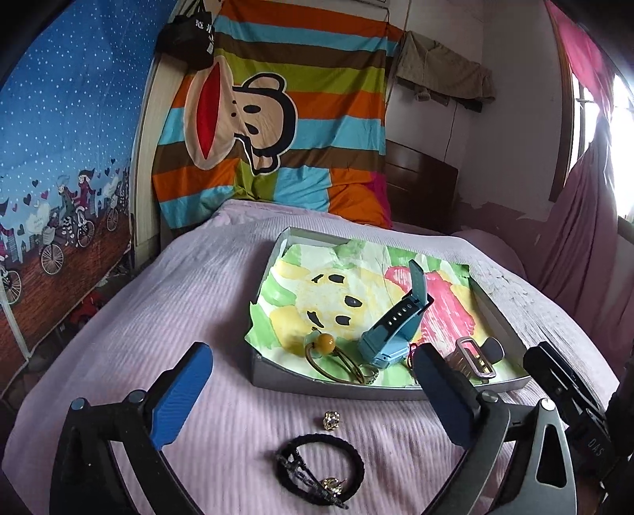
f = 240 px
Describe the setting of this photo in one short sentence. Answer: It is a bedroom with a bed near a window.
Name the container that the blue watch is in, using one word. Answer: Tray
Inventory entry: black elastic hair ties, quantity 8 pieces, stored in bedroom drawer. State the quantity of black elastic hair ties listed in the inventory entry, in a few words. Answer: 8 pieces
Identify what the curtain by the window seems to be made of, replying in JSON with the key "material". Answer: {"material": "fabric"}
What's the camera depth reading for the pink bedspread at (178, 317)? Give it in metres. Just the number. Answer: 0.177
